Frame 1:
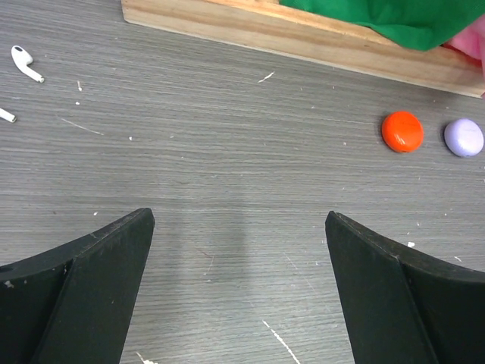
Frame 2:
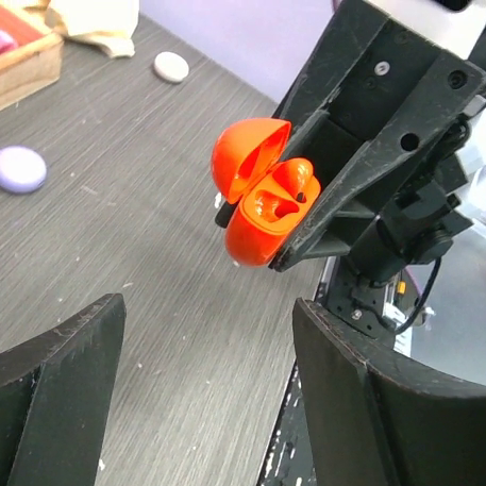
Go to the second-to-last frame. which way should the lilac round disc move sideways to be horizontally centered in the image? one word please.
left

